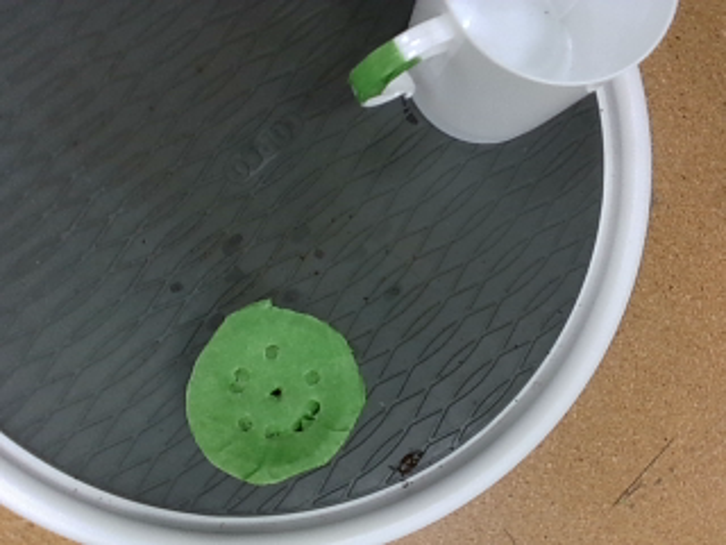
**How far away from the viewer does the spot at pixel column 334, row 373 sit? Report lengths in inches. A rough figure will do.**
9 inches

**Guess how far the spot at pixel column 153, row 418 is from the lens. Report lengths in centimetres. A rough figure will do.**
24 centimetres

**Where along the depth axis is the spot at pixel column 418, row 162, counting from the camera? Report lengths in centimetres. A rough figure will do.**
27 centimetres

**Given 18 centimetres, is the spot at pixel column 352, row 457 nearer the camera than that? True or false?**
false

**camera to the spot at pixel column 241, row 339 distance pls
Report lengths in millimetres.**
215 millimetres

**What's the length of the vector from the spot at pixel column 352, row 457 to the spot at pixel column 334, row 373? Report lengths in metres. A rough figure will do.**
0.05 metres

